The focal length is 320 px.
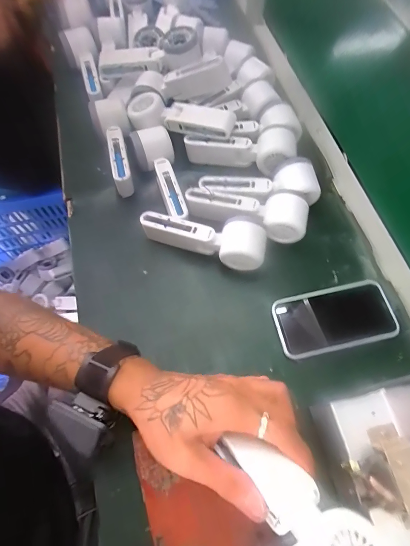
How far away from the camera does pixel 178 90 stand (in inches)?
19.76

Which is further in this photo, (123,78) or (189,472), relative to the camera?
(123,78)

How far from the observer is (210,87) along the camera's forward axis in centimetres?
49.4

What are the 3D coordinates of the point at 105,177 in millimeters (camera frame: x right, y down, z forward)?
(-151, -147, 496)

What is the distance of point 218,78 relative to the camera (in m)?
0.49

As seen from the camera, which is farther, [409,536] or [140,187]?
[140,187]

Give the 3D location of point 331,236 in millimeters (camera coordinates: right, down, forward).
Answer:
(179, -52, 450)

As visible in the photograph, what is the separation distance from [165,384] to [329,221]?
32.3cm

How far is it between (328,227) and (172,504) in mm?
378

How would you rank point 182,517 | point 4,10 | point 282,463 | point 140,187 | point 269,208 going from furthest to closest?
point 4,10 → point 140,187 → point 269,208 → point 182,517 → point 282,463

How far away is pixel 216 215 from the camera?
0.44 meters

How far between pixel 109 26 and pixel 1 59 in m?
0.20

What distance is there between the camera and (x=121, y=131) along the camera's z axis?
18.97 inches

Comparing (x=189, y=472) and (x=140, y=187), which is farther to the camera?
(x=140, y=187)

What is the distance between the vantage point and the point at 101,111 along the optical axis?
0.49m

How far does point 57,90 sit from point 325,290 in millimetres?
567

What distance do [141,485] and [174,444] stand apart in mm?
86

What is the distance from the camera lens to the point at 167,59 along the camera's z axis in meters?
0.49

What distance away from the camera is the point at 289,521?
0.22m

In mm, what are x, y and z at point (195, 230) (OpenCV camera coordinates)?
(-11, -56, 416)

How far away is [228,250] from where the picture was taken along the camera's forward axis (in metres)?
0.40

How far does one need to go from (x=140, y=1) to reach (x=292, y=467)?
2.376ft

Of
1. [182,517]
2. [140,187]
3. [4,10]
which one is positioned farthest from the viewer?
[4,10]
